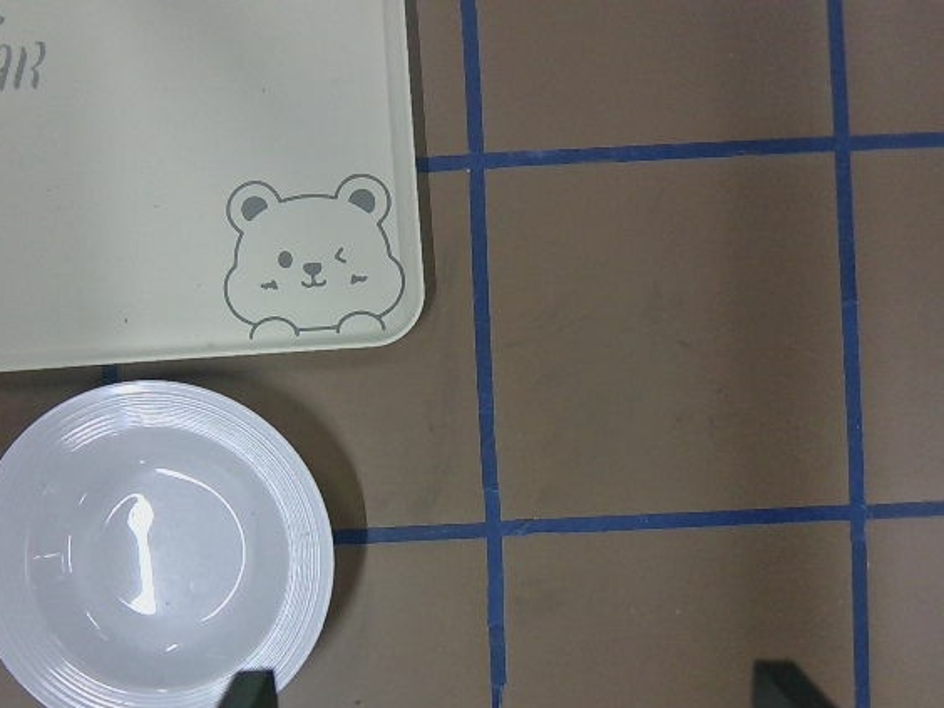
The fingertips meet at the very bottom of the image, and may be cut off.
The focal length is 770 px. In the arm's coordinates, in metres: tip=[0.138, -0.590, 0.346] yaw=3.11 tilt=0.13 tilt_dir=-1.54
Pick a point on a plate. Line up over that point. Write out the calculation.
Plate: pixel (151, 558)
Where the gripper would land: (477, 511)
Gap right in the picture: about -0.212 m
Gap up in the picture: about -0.028 m
Picture right, in the arm's axes = (cos(yaw), sin(yaw)) = (cos(3.11), sin(3.11)) = (-1.000, 0.032)
Picture up, in the arm's axes = (-sin(yaw), cos(yaw)) = (-0.032, -1.000)
Move = gap right * picture right + gap up * picture up = -0.212 * (-1.000, 0.032) + (-0.028) * (-0.032, -1.000) = (0.213, 0.021) m
New position = tip + move = (0.138, -0.590) + (0.213, 0.021) = (0.351, -0.569) m
Distance to move = sqrt(0.213^2 + 0.021^2) = 0.214 m
Already lined up (within 0.02 m)? 0.214 >= 0.02, so no
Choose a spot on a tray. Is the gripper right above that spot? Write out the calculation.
Tray: pixel (112, 216)
Where the gripper would land: (477, 511)
Gap right in the picture: about -0.232 m
Gap up in the picture: about 0.193 m
Picture right, in the arm's axes = (cos(yaw), sin(yaw)) = (cos(3.11), sin(3.11)) = (-1.000, 0.032)
Picture up, in the arm's axes = (-sin(yaw), cos(yaw)) = (-0.032, -1.000)
Move = gap right * picture right + gap up * picture up = -0.232 * (-1.000, 0.032) + 0.193 * (-0.032, -1.000) = (0.226, -0.200) m
New position = tip + move = (0.138, -0.590) + (0.226, -0.200) = (0.364, -0.790) m
Distance to move = sqrt(0.226^2 + (-0.200)^2) = 0.302 m
Lined up (within 0.02 m)? 0.302 >= 0.02, so no
